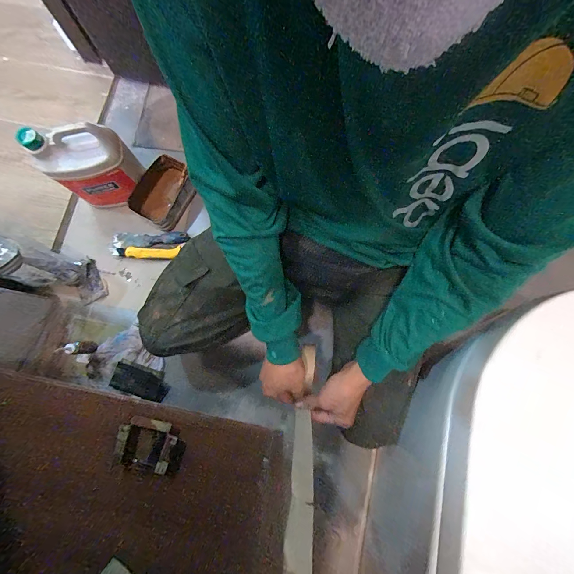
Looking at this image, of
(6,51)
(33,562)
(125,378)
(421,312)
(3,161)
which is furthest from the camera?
(6,51)

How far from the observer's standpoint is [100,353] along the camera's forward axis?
0.760 metres

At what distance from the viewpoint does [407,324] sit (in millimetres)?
392

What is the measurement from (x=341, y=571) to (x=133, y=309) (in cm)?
78.8

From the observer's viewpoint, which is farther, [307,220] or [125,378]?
[125,378]

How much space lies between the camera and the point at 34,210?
85.6 centimetres

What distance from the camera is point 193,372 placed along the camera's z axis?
768mm

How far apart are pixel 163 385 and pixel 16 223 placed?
2.223 ft

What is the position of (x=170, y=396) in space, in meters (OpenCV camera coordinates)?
(-0.293, 0.276, 0.740)

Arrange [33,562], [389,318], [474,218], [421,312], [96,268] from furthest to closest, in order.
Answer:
[96,268] > [33,562] > [389,318] > [421,312] > [474,218]

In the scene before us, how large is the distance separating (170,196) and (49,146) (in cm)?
26.1

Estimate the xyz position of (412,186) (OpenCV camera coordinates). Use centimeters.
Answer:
(14.4, -11.6, 33.7)

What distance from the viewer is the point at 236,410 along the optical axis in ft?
2.418

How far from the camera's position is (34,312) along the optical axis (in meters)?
0.750

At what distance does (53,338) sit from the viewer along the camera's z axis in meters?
0.762

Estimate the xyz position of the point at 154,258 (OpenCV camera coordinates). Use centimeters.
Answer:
(-37.1, -7.9, 82.7)

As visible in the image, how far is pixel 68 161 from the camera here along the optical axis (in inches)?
26.06

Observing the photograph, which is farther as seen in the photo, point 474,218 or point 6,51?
point 6,51

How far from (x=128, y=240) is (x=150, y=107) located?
428mm

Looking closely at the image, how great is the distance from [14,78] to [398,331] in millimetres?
1576

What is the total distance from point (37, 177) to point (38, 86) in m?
0.643

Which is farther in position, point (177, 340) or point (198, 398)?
point (198, 398)

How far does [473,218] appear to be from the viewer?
0.325 m
